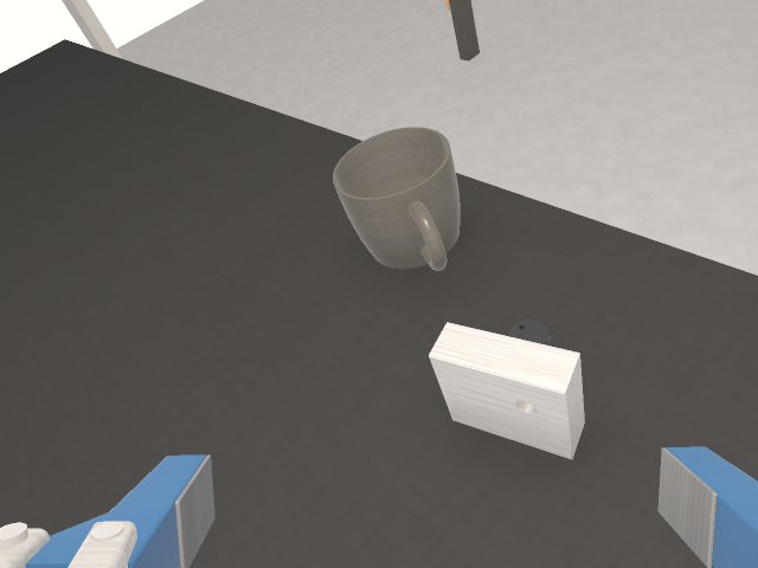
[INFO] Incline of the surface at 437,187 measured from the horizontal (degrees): 89
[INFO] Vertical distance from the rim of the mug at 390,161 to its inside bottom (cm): 6.7
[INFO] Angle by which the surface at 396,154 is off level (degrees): 89
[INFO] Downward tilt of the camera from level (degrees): 42
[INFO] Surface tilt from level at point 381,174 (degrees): 86
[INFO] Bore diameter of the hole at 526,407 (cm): 1.0
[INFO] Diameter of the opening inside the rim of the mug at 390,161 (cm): 7.8
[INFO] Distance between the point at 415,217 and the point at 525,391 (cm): 13.7
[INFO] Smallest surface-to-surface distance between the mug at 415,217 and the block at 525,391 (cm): 7.1
